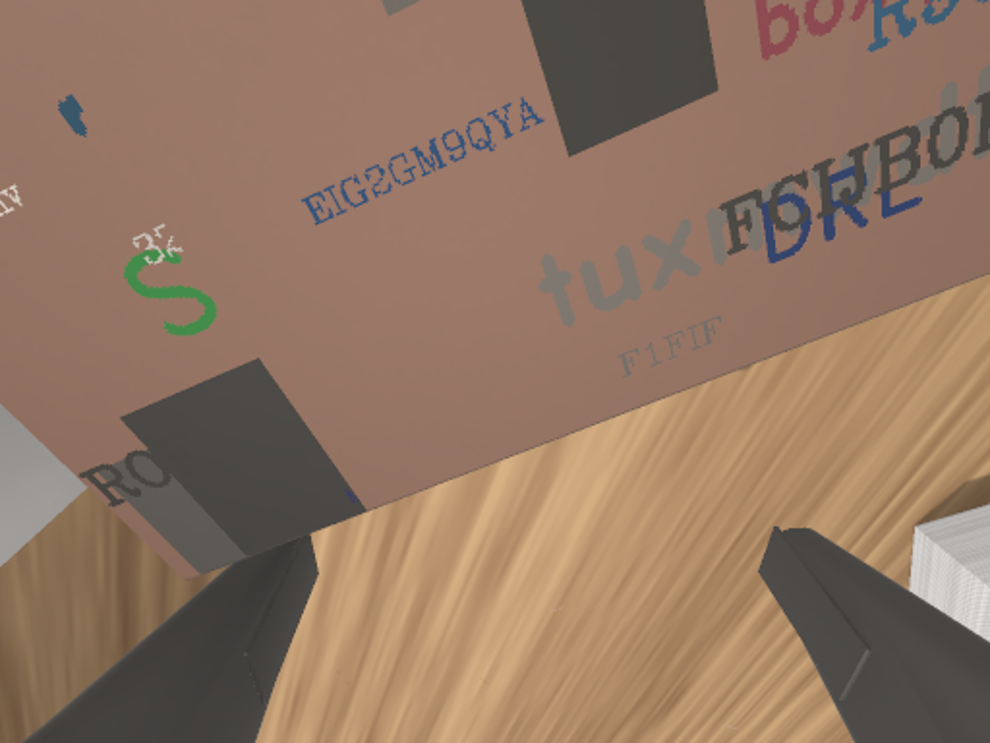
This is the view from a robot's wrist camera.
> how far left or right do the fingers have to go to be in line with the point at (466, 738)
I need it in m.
Left: 0.019 meters
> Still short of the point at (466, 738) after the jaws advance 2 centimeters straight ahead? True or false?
True
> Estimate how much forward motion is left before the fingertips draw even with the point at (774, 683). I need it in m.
0.044 meters
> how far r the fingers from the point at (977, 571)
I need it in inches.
5.4 inches
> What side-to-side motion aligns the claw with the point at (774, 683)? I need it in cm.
Right: 10.0 centimeters
